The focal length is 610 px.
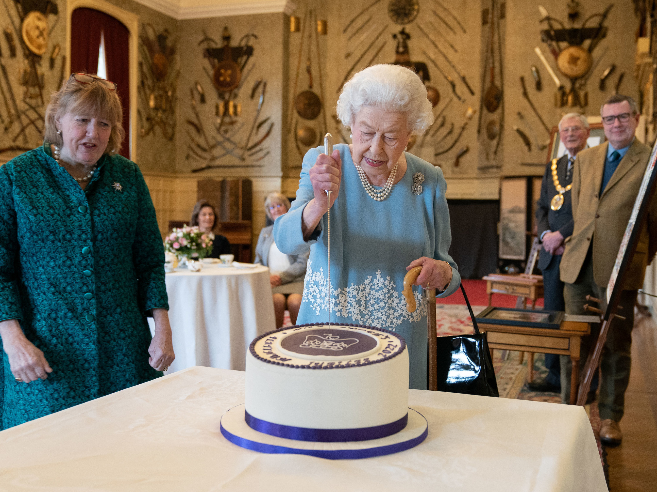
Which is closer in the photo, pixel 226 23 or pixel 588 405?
pixel 588 405

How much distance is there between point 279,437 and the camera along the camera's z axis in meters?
0.91

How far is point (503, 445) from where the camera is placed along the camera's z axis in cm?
93

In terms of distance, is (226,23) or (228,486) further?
(226,23)

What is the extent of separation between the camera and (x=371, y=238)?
1.59m

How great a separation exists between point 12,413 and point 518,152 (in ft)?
33.7

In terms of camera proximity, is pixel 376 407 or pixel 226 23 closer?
pixel 376 407

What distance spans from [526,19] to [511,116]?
1.74 meters

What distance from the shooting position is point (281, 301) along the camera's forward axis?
5.11 meters

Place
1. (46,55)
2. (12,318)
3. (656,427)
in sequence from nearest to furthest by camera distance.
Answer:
(12,318) < (656,427) < (46,55)

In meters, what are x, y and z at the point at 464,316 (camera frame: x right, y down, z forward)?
(1.50, 0.78, 6.67)

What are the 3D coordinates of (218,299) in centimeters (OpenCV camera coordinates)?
(-71, 35, 396)

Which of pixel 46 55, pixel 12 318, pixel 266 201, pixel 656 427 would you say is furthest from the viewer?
pixel 46 55

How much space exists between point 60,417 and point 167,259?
3.27m

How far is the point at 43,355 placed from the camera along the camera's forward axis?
1561mm

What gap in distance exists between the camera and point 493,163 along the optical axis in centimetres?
1144

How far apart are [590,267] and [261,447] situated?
9.50 feet

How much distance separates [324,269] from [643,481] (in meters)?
1.92

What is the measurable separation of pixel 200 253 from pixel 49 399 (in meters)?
2.92

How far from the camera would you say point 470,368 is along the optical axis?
1.50 meters

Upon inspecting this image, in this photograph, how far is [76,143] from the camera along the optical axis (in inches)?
65.7

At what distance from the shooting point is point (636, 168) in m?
3.09

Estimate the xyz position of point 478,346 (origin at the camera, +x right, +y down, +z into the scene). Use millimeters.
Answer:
(374, 250, 1506)
